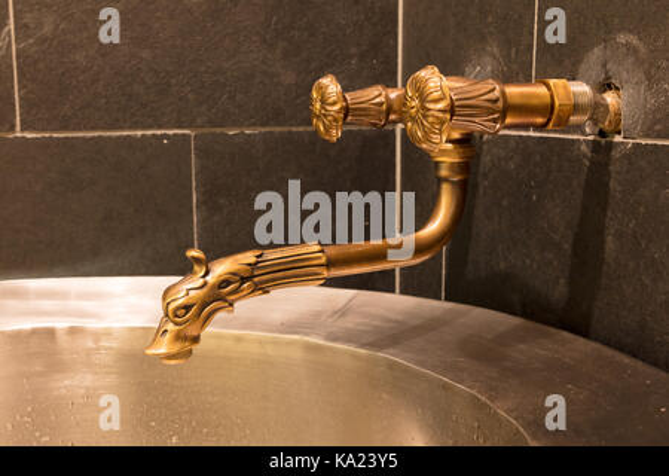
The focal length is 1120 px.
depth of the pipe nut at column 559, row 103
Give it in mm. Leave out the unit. 647
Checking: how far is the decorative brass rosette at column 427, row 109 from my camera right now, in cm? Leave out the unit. 60.4
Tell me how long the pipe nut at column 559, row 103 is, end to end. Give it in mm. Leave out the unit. 29
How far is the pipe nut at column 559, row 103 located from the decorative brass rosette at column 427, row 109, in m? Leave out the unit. 0.091
